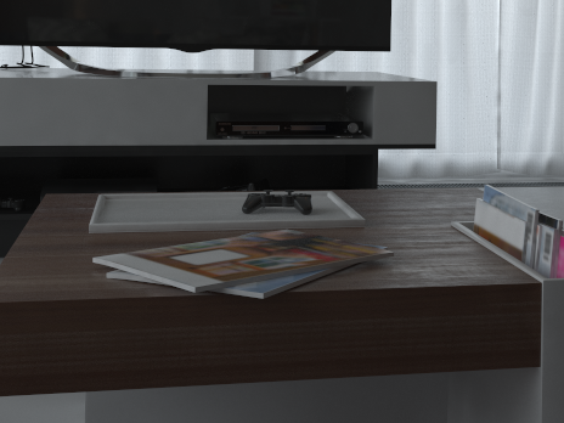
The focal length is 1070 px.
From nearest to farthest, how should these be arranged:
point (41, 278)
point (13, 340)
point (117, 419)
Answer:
point (13, 340) < point (41, 278) < point (117, 419)

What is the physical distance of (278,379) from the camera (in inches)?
49.7

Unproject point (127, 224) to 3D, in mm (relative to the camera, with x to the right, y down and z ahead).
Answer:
(-223, 15, 1618)

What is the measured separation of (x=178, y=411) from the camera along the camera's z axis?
1.67 meters

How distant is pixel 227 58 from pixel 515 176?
1426mm

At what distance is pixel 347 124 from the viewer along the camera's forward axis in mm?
3156

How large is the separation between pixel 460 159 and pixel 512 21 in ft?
2.21

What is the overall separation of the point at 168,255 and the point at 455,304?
361mm

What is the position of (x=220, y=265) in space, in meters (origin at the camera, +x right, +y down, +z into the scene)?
(-0.07, 0.06, 1.32)

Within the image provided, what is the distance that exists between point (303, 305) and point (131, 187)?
197cm

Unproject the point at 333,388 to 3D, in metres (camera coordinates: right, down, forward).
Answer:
(0.08, 0.26, 1.69)

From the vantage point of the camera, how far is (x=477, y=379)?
156cm

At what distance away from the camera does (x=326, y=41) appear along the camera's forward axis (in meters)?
3.31

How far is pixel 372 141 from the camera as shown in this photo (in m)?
3.17

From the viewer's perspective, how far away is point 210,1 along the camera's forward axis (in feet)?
10.7

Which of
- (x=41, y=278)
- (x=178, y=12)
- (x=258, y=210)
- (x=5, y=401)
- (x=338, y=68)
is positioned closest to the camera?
(x=41, y=278)

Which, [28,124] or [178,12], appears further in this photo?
[178,12]

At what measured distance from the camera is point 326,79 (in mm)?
3193

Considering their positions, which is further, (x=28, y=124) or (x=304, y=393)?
(x=28, y=124)

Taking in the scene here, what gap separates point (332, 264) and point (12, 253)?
1.41 ft

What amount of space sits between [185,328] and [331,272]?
0.20m

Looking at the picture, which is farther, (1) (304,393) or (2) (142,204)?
(2) (142,204)

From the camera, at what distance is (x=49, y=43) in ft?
10.5
